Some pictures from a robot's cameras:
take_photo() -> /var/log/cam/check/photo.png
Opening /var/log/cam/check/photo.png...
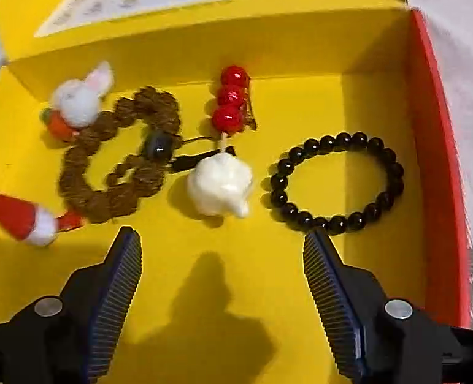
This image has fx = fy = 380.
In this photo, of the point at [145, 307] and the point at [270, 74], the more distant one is the point at [270, 74].
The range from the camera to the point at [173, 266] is 20.8 centimeters.
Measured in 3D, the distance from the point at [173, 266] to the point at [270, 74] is 14.3 centimeters.
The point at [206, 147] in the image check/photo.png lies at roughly 24.1 centimeters from the camera.
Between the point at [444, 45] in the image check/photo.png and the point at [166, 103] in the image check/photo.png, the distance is 20.0 centimeters.
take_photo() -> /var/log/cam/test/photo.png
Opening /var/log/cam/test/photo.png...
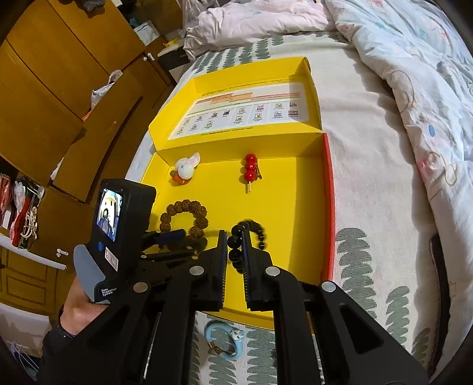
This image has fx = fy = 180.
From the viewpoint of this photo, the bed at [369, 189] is 22.0 centimeters away.
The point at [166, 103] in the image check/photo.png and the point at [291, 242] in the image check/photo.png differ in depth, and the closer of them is the point at [291, 242] in the image check/photo.png.
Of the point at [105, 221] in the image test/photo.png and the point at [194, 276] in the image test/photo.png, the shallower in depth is the point at [194, 276] in the image test/photo.png.
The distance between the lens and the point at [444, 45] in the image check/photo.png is 22.4 centimeters.
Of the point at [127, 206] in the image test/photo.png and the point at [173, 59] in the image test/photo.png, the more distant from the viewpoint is the point at [173, 59] in the image test/photo.png.
